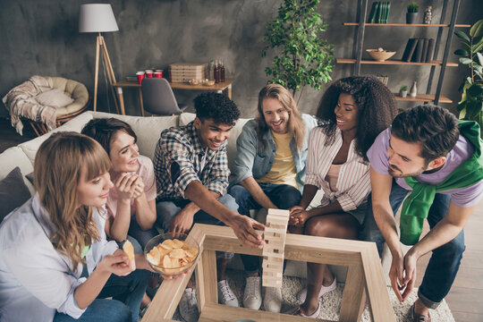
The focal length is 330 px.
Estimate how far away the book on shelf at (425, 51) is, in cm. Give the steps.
Opposite edges: (426, 38), (423, 62)
Real size ≈ 24.9 cm
Size in the image = √((426 − 423)² + (62 − 38)²) = 24 px
Depth = focal length × real size / size in the image = 330 × 24.9 / 24 = 342.4 cm
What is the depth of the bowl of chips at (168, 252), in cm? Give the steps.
Opposite edges: (144, 253), (199, 253)
Real size ≈ 17.1 cm
Size in the image = 199 − 144 = 55 px
Depth = focal length × real size / size in the image = 330 × 17.1 / 55 = 102.6 cm
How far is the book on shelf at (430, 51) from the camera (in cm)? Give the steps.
Opposite edges: (432, 38), (428, 62)
Real size ≈ 24.9 cm
Size in the image = √((432 − 428)² + (62 − 38)²) = 24 px
Depth = focal length × real size / size in the image = 330 × 24.9 / 24 = 342.4 cm
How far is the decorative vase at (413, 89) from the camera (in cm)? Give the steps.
Opposite edges: (415, 81), (412, 97)
Real size ≈ 18.1 cm
Size in the image = √((415 − 412)² + (97 − 81)²) = 16 px
Depth = focal length × real size / size in the image = 330 × 18.1 / 16 = 373.3 cm
